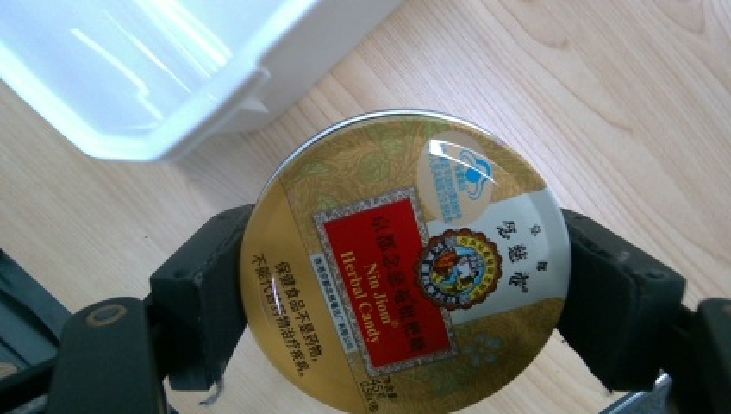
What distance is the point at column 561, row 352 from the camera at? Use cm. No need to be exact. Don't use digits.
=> twenty-five centimetres
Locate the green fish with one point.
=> not in the image
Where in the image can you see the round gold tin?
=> column 406, row 276
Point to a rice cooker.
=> can't see any rice cooker
